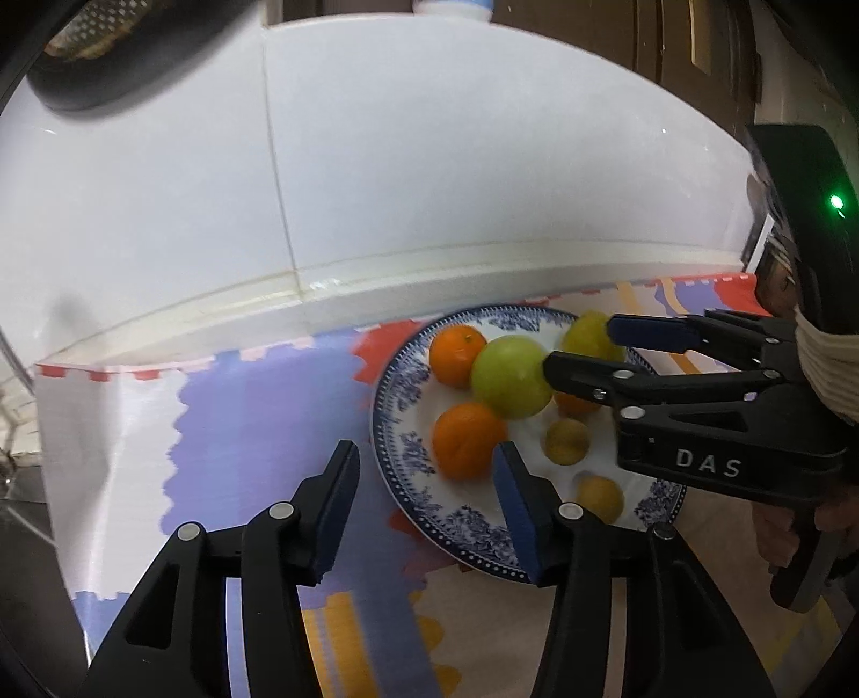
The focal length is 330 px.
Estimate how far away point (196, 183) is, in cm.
15.5
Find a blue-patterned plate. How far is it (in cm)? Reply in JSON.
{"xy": [460, 517], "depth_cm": 15.1}
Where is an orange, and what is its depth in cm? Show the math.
Pixel: (466, 435)
Edges: (447, 477), (484, 405)
Size in the image = √((484 − 447)² + (477 − 405)²) = 81 px
True size ≈ 4.2 cm
Depth = focal length × true size ÷ size in the image = 330 × 4.2 ÷ 81 = 17.1 cm
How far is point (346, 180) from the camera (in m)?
0.192
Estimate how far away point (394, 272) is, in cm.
25.1
